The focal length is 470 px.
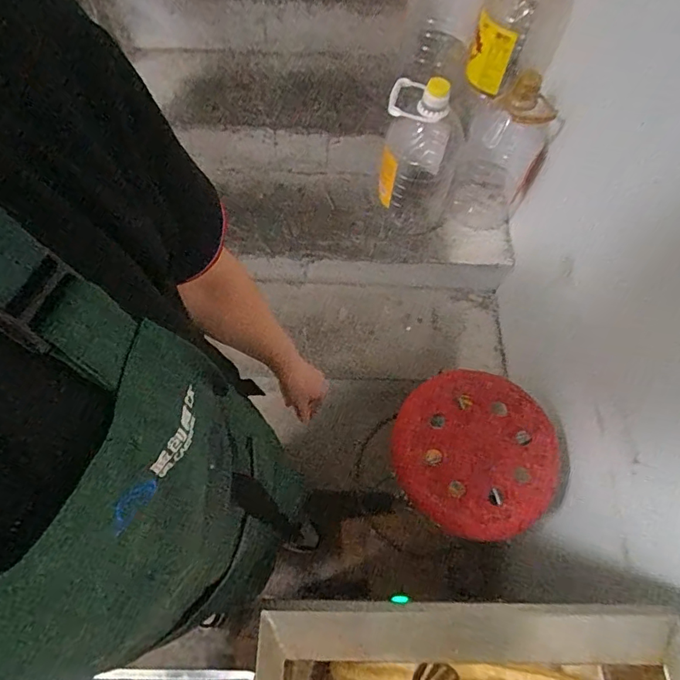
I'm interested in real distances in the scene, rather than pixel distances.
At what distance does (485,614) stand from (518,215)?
97.3 cm

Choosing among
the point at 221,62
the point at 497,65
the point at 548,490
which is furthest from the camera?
the point at 221,62

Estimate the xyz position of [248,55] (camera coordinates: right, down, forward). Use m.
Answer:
(-0.220, -0.680, 1.117)

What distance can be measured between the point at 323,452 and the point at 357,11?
1.05m

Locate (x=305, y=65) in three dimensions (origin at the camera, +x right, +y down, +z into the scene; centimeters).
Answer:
(-8.3, -66.5, 112.8)

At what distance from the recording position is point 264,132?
105.6 centimetres

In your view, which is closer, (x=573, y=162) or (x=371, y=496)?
(x=573, y=162)

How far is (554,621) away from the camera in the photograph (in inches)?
19.30

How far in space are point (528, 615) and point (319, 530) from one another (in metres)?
0.77

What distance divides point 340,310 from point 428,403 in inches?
18.37

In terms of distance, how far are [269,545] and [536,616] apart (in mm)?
853

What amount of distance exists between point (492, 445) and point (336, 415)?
1.589 ft

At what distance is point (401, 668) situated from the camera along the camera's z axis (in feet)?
1.85

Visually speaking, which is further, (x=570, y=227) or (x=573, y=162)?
(x=570, y=227)

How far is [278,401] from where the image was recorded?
122.1 centimetres

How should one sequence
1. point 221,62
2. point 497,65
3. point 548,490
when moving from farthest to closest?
point 221,62 → point 497,65 → point 548,490

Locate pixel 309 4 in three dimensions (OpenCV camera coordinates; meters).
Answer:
(-0.069, -0.754, 1.048)

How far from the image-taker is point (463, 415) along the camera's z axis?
2.616ft

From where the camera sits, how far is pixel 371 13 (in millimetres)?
1042

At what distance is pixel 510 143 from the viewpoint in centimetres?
103.1

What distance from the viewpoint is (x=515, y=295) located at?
3.964 feet

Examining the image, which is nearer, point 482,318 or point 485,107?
point 485,107

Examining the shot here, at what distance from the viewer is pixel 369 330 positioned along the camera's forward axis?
1.18 m
